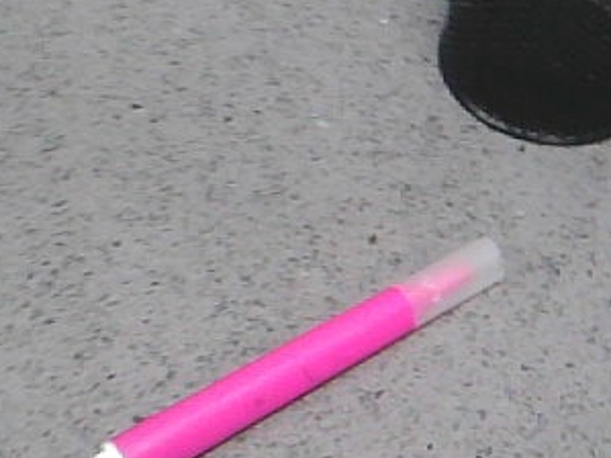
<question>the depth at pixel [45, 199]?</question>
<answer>Approx. 33 cm</answer>
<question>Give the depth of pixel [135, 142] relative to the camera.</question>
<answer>Approx. 34 cm</answer>
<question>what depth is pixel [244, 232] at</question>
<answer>Approx. 32 cm</answer>
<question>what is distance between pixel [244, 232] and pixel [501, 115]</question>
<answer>Approx. 10 cm</answer>
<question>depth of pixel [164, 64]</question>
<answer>Approx. 37 cm</answer>
